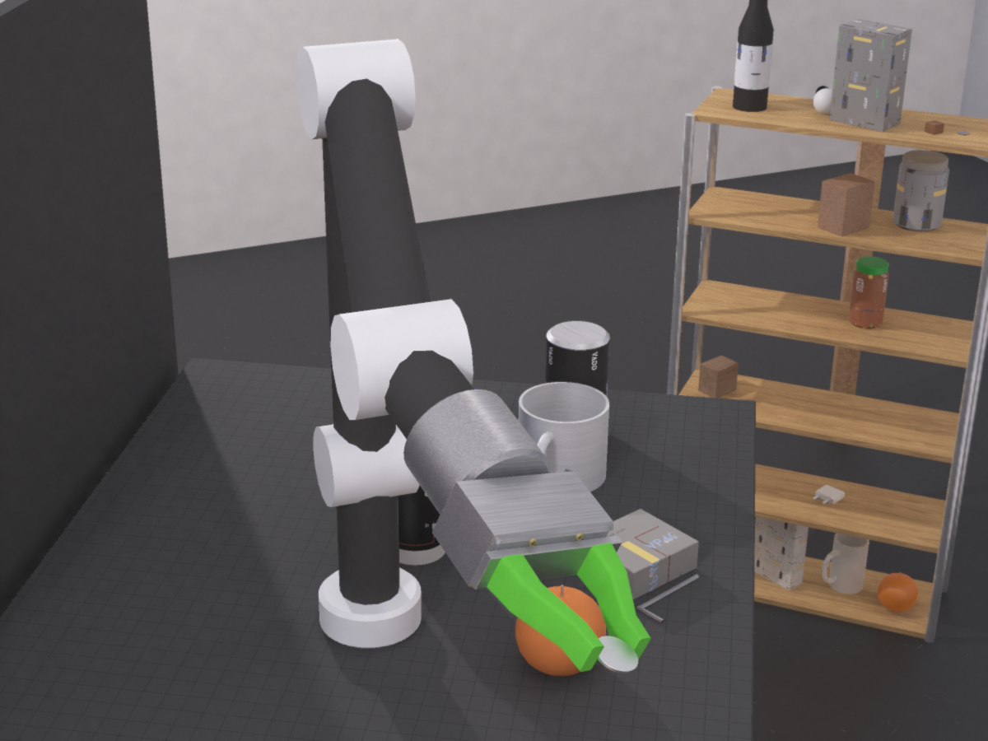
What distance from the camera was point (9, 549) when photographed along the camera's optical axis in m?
1.48

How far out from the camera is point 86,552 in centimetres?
151.5

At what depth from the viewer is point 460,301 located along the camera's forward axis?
14.504 feet

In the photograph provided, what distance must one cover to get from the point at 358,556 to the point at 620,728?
0.26 m

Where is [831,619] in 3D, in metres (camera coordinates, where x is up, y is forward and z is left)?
(-0.475, 3.079, -0.643)

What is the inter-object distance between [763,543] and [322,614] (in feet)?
6.23

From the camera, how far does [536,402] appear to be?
166.0cm

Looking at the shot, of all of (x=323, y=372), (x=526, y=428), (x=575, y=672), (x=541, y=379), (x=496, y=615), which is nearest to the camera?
(x=575, y=672)

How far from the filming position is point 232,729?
4.215 feet

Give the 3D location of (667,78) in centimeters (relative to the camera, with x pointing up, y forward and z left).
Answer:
(92.4, 510.6, -54.8)

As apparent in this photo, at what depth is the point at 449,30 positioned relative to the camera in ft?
15.56

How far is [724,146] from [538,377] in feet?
5.35

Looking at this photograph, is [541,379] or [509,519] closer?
[509,519]

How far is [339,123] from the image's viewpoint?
1.15 meters

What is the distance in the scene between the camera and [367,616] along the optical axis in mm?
1368

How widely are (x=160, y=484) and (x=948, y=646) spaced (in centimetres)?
185.5

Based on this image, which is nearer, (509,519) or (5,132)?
(509,519)
